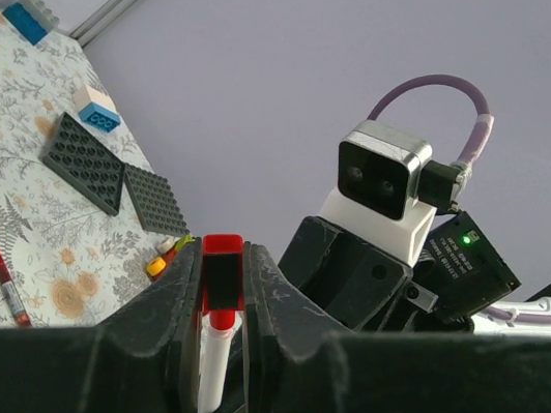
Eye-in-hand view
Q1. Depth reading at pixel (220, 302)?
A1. 14.2 cm.

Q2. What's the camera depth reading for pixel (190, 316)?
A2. 8.4 cm.

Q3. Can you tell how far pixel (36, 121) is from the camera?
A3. 57.6 cm.

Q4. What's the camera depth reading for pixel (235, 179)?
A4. 84.5 cm.

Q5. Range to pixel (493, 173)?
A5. 76.4 cm.

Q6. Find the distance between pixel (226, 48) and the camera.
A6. 83.0 cm.

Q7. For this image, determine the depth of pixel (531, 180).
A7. 75.4 cm.

